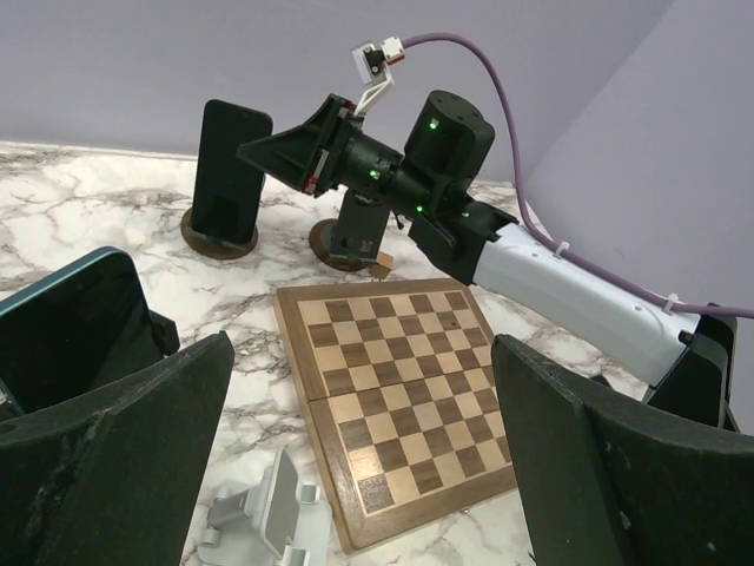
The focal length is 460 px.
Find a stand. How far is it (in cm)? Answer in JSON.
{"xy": [220, 232], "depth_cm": 52.8}
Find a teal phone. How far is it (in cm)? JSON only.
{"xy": [71, 342], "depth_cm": 20.4}
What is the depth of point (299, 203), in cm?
67.9
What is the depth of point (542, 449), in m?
0.106
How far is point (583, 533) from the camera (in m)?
0.085
